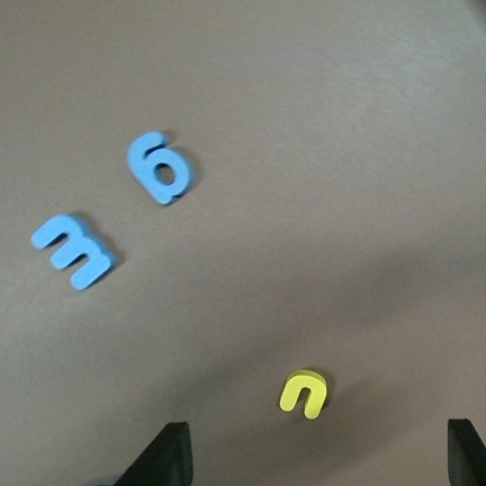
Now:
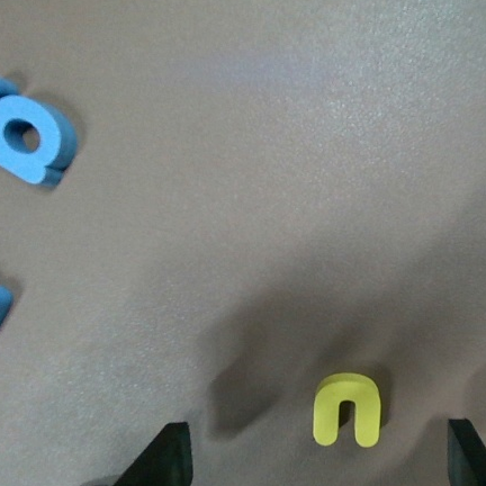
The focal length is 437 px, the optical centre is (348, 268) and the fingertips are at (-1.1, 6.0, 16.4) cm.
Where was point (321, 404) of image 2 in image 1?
[290, 385]
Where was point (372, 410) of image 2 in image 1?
[320, 395]
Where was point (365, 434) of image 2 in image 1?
[311, 411]
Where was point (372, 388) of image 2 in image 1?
[323, 384]
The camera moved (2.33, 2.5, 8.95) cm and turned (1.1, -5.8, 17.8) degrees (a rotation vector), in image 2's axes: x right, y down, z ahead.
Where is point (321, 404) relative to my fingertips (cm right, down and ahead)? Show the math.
Same point in image 1: (290, 385)
Lens distortion: small
Without the rotation = (290, 385) rotated by (-1.1, 5.8, -17.8) degrees = (373, 399)
Disparity in x = 373 − 321 = 52 px
Pixels from centre = 373 − 348 = 25 px
Depth = (focal length × move right − pixels from centre × move ahead) / disparity = (437 × 2.33 − 25 × 8.95) / 52 = (1018.21 − 223.75) / 52 = 794.46 / 52 = 15.3 cm
Right of the camera = (x − centre x) × depth / focal length = (321 − 348) × 15.3 / 437 = -0.9 cm
Down from the camera = (y − centre y) × depth / focal length = (404 − 268) × 15.3 / 437 = 4.8 cm
From the fingertips = (right, down, depth) − fingertips = (-0.9, 4.8, 15.3) − (-1.1, 6.0, 16.4) = (0.2, -1.2, -1.1) cm
If I closed now, would that point be between the fingertips? maybe
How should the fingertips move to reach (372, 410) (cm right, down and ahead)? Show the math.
Same point in image 1: (320, 395)
Lens distortion: small
Without the rotation = (320, 395) rotated by (-1.1, 5.8, -17.8) degrees = (405, 400)
Disparity in x = 405 − 372 = 33 px
Pixels from centre = 405 − 348 = 57 px
Depth = (focal length × move right − pixels from centre × move ahead) / disparity = (437 × 2.33 − 57 × 8.95) / 33 = (1018.21 − 510.15) / 33 = 508.06 / 33 = 15.4 cm
Right of the camera = (x − centre x) × depth / focal length = (372 − 348) × 15.4 / 437 = 0.8 cm
Down from the camera = (y − centre y) × depth / focal length = (410 − 268) × 15.4 / 437 = 5.0 cm
From the fingertips = (right, down, depth) − fingertips = (0.8, 5.0, 15.4) − (-1.1, 6.0, 16.4) = (1.9, -1.0, -1.0) cm
If I closed now, would that point be between the fingertips? yes
